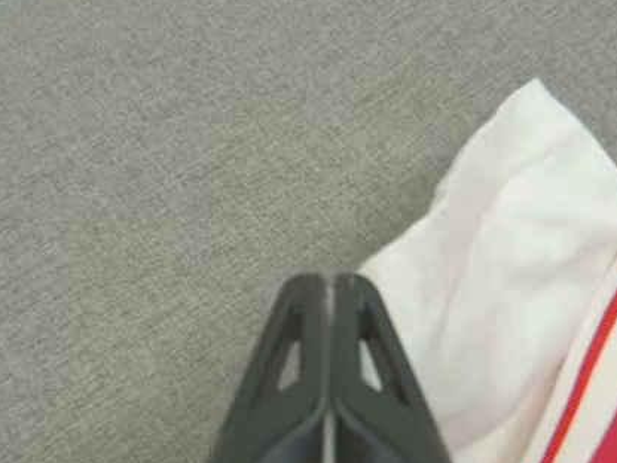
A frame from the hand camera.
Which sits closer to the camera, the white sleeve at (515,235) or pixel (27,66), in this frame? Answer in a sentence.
Looking at the white sleeve at (515,235) and pixel (27,66), what sits nearer the lens is the white sleeve at (515,235).
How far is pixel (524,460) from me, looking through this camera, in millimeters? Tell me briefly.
The camera sees pixel (524,460) at a depth of 169 millimeters.
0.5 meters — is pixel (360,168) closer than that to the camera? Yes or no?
yes
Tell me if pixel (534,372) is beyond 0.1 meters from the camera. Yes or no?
yes
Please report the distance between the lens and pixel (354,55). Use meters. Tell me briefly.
The camera sees pixel (354,55) at a depth of 0.23 meters.
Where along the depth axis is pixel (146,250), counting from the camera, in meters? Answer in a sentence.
In this image, the depth of pixel (146,250) is roughly 0.20 meters.
